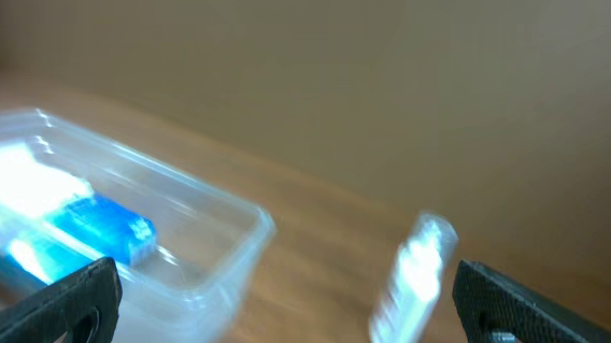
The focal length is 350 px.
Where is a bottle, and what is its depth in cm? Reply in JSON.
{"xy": [403, 309], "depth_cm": 29.8}
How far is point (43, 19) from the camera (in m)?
0.758
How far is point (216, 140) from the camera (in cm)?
70.4
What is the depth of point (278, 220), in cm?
49.4
